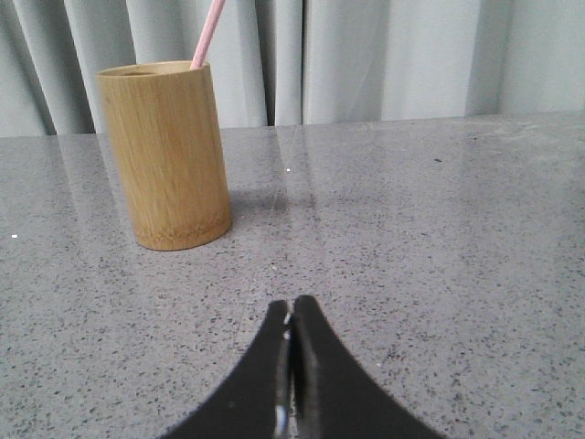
Prompt: Tell me the width of the bamboo cylinder in the real world. Reply in plain English.
Response: The bamboo cylinder: about 7 centimeters.

Prompt: How long is the bamboo cylinder physically? Reply in plain English.
Response: close to 15 centimeters

Prompt: Let me know the depth of the bamboo cylinder. Reply in plain English.
Response: It's roughly 30 centimeters from the lens.

